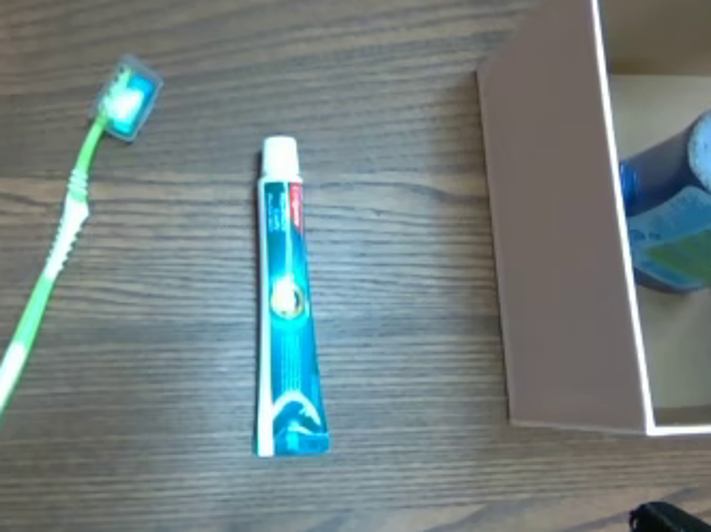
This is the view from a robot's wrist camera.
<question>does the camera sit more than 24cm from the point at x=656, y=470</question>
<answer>yes</answer>
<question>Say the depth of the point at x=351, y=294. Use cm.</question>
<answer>33.6cm</answer>
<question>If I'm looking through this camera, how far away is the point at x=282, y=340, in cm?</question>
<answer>30.9cm</answer>
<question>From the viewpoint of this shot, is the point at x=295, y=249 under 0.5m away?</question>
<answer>yes</answer>
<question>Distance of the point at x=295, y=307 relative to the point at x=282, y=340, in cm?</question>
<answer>1.5cm</answer>
